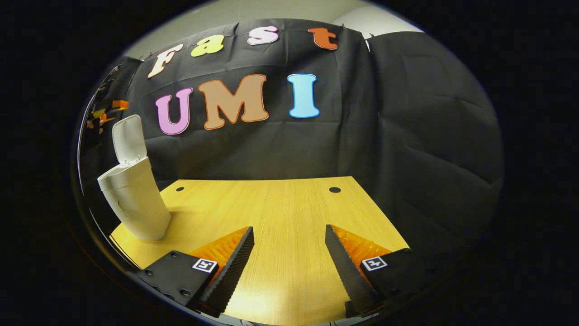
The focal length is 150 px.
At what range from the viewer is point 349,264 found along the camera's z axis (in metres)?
0.078

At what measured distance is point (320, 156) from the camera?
752mm

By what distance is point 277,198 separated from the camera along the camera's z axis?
562mm

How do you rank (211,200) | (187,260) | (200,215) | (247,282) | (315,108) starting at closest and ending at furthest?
(187,260)
(247,282)
(200,215)
(211,200)
(315,108)

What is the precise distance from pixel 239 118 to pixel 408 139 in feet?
2.794

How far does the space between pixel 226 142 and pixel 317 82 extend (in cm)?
58.0

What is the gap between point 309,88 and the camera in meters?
0.608

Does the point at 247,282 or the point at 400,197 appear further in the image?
the point at 400,197

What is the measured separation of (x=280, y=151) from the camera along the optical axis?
0.736 metres

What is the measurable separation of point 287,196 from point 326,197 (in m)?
0.149

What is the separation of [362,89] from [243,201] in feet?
2.901

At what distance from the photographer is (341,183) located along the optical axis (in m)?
0.666

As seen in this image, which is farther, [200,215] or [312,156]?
[312,156]

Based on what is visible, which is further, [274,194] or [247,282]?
[274,194]

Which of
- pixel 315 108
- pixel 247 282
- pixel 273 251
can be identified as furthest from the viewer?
pixel 315 108

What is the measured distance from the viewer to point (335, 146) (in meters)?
0.731

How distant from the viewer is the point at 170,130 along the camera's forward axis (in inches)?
25.36

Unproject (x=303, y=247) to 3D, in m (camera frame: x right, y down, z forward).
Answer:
(0.044, 0.193, 0.321)

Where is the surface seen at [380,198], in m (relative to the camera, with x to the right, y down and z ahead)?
(0.571, 0.141, 0.756)

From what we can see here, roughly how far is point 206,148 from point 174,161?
269 millimetres

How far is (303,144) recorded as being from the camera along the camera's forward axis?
72.4cm

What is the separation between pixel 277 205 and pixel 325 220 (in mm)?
179

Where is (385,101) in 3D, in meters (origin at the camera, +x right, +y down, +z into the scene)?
(0.569, -0.489, 0.599)
